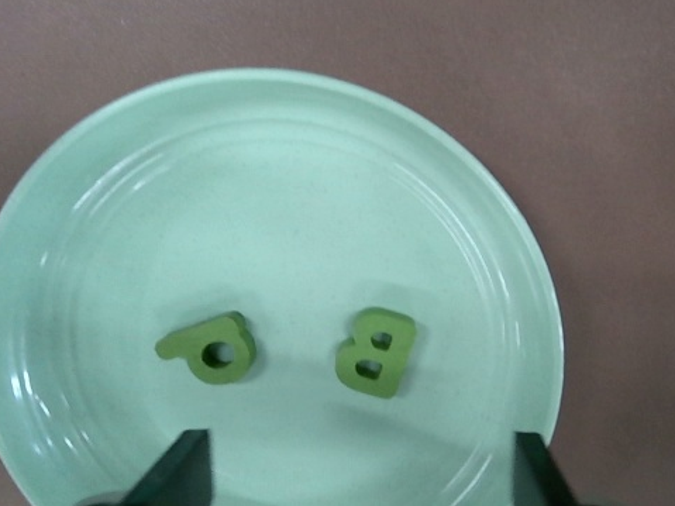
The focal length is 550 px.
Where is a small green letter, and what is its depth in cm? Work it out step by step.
Pixel: (371, 360)
Endpoints: (360, 391), (388, 310)
Size in pixels = sqrt((388 - 360)**2 + (391 - 310)**2) = 86 px
True size ~ 3.2 cm
Distance from the camera = focal length * true size / size in pixels = 550 * 3.2 / 86 = 20.5 cm
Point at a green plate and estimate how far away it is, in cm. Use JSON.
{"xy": [286, 203], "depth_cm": 19.2}
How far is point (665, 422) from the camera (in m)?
0.213
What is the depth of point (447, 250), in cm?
19.2
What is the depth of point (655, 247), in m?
0.199
